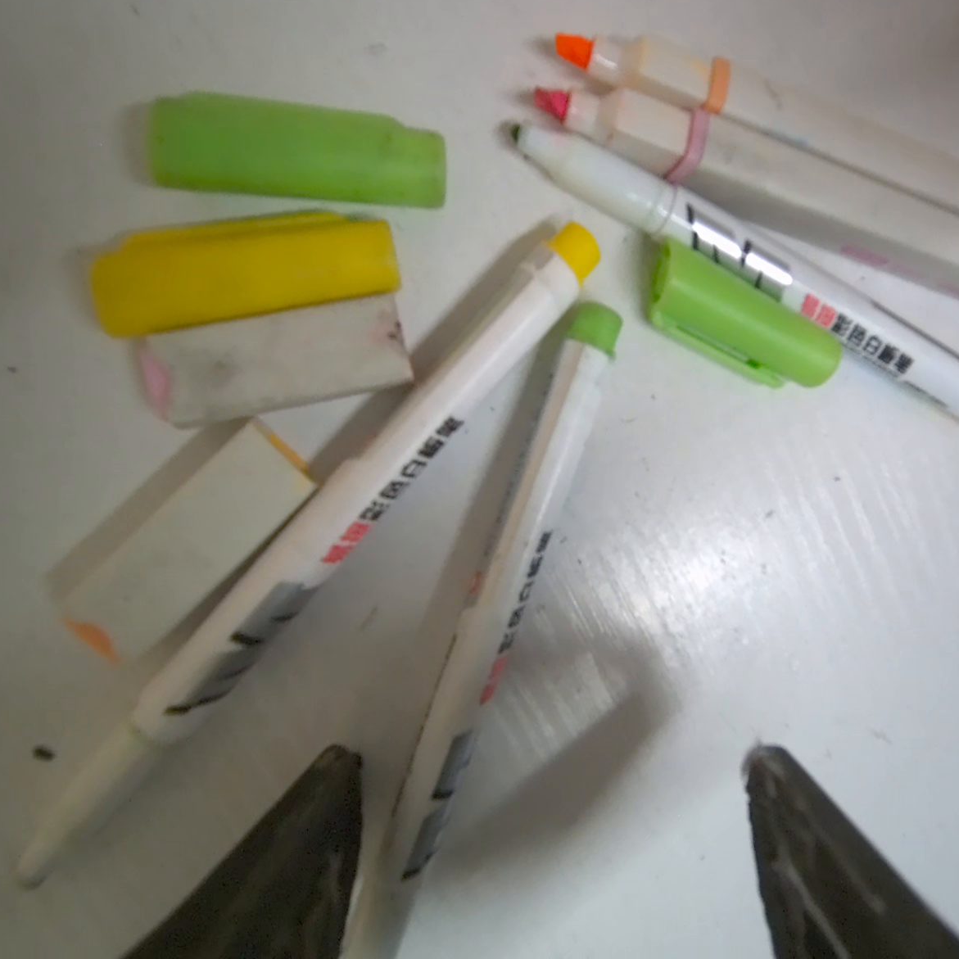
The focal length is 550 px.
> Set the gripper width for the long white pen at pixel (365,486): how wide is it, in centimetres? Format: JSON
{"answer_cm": 1.0}
